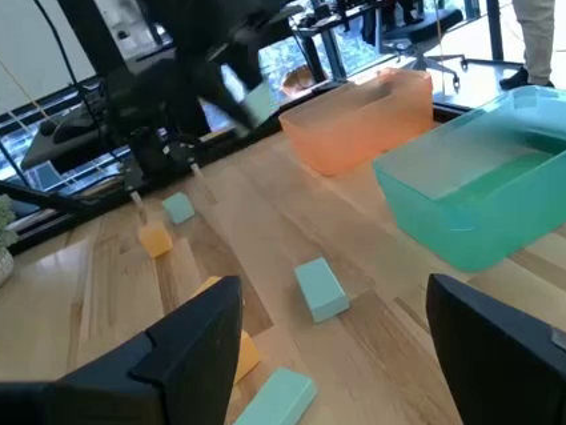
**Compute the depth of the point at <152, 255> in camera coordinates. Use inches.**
20.8 inches

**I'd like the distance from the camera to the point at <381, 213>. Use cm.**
44.3 centimeters

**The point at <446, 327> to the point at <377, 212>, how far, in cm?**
36.2 centimeters

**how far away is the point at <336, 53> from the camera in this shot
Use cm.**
291.5 centimeters

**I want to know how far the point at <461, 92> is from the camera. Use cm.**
300.2 centimeters

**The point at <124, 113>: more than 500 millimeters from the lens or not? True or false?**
true

